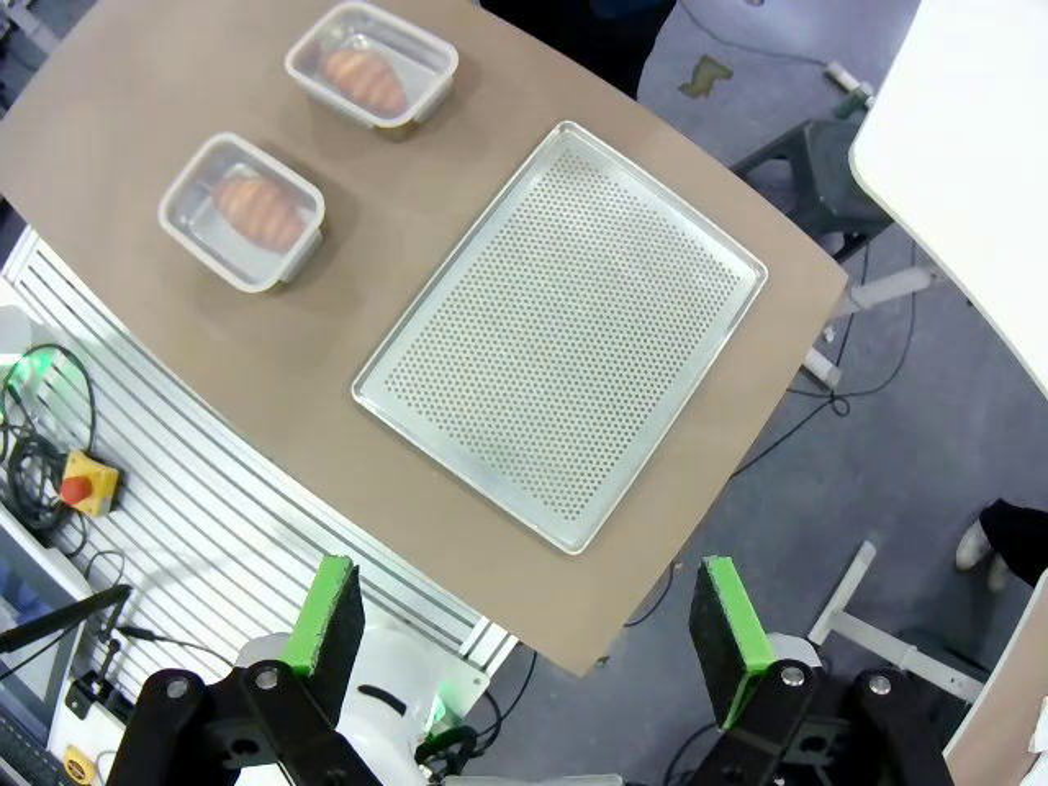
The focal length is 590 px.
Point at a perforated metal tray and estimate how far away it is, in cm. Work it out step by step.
Location: (544, 361)
Edges: (453, 252), (675, 414)
Size in pixels = √((675 - 453)² + (414 - 252)²) = 275 px
Actual size ≈ 30.5 cm
Distance = focal length × actual size / size in pixels = 590 × 30.5 / 275 = 65.4 cm
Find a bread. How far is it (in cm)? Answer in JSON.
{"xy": [362, 74], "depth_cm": 60.1}
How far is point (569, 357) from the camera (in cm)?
64.2
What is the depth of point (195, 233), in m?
0.61
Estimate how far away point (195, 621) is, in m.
0.73
